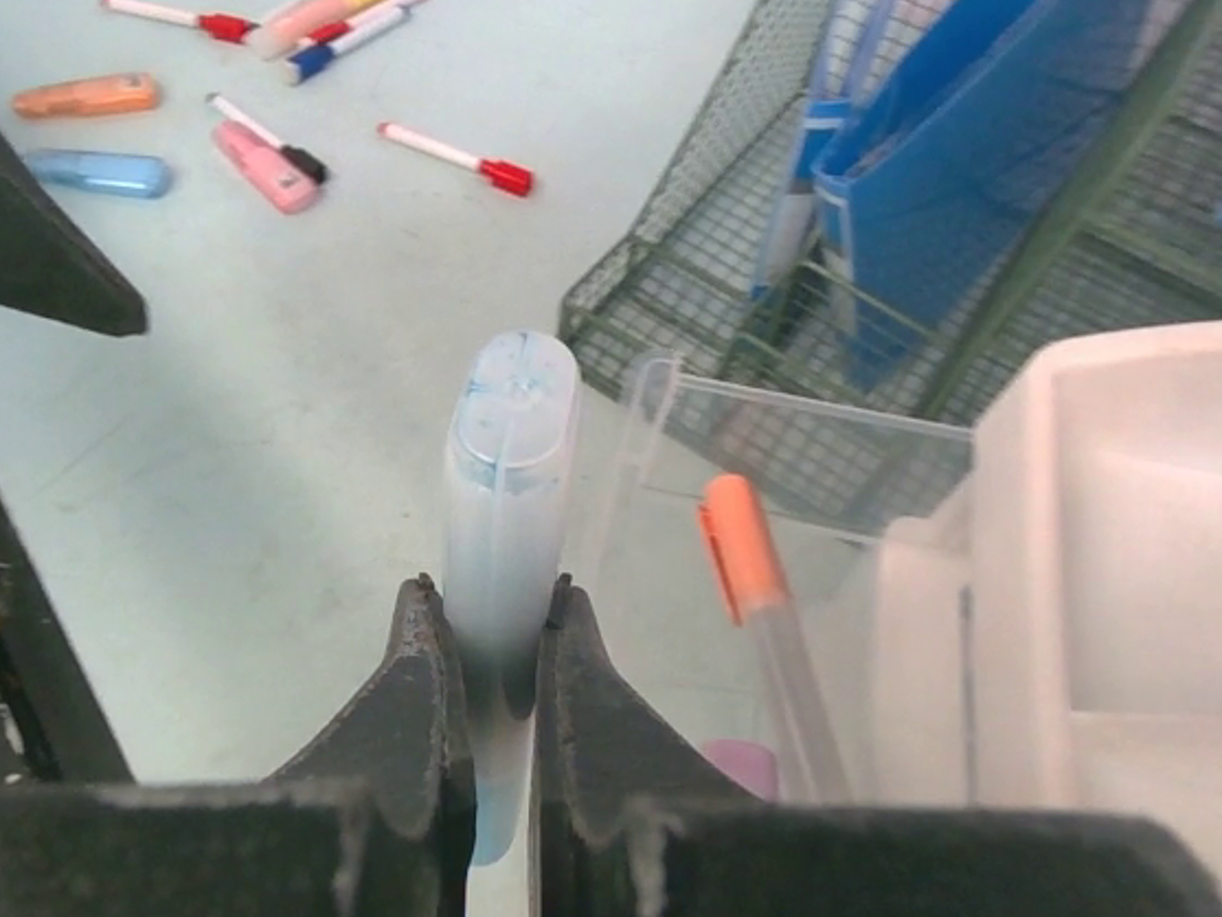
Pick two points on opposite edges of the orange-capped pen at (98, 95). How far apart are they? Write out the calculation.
Physical size ≈ 8.9 cm
Edge pixels: (12, 107), (158, 88)
Size in pixels = sqrt((158 - 12)^2 + (107 - 88)^2) = 147 px
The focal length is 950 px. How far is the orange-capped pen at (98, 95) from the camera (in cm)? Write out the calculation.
Depth = focal length * physical size / size in pixels = 950 * 8.9 / 147 = 57.5 cm
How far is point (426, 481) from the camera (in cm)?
47.4
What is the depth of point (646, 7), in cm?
69.8
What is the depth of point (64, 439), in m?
0.47
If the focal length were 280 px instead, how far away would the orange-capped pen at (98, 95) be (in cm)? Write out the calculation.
Depth = focal length * physical size / size in pixels = 280 * 8.9 / 147 = 17.0 cm
